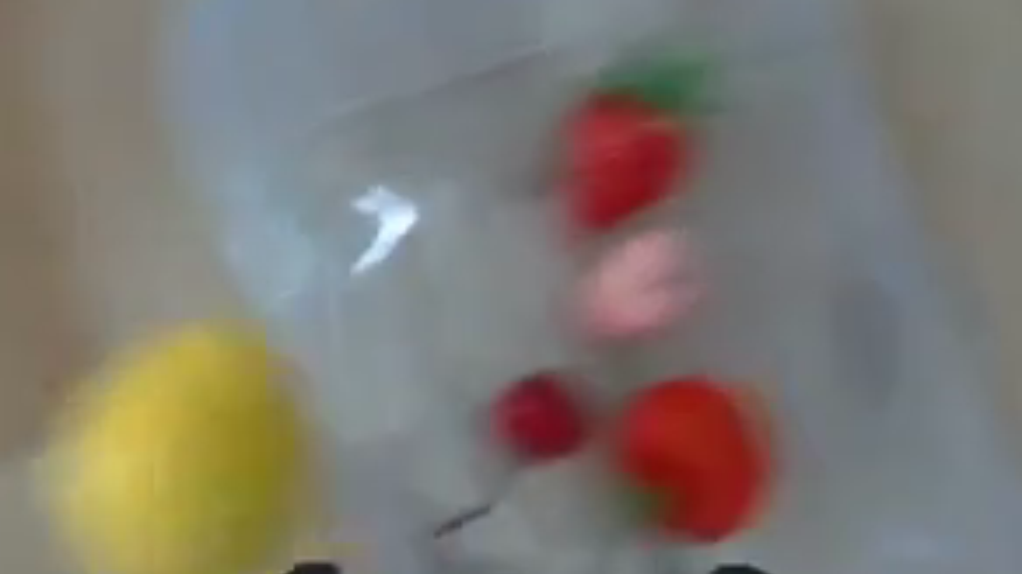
**Question:** Would the round red fruit at (624, 138) go between two walls 3 inches apart? True or false?
**Answer:** True

**Question:** I'd like the distance from the camera to the round red fruit at (624, 138). Reply in plain English.
**Answer:** Relative to the camera, the round red fruit at (624, 138) sits at a depth of 10.8 inches.

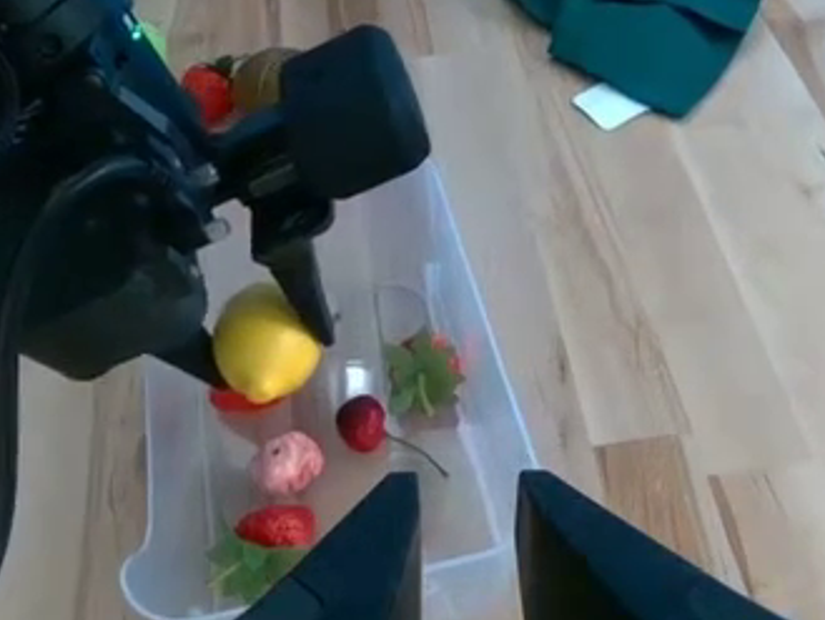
**Question:** Would the yellow lemon at (267, 350) go between two walls 2.4 inches apart? True or false?
**Answer:** True

**Question:** I'd like the distance from the camera to the yellow lemon at (267, 350). Reply in plain English.
**Answer:** Relative to the camera, the yellow lemon at (267, 350) sits at a depth of 12.3 inches.

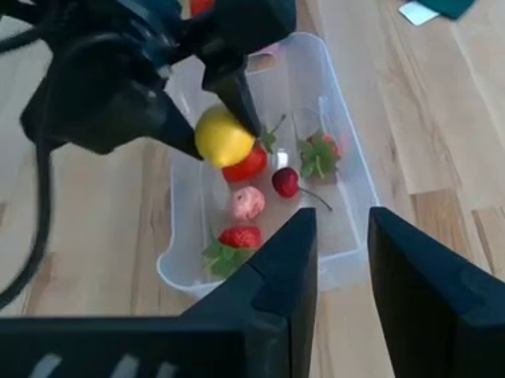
**Question:** I'd like the distance from the camera to the yellow lemon at (223, 137). Reply in plain English.
**Answer:** Relative to the camera, the yellow lemon at (223, 137) sits at a depth of 11.7 inches.

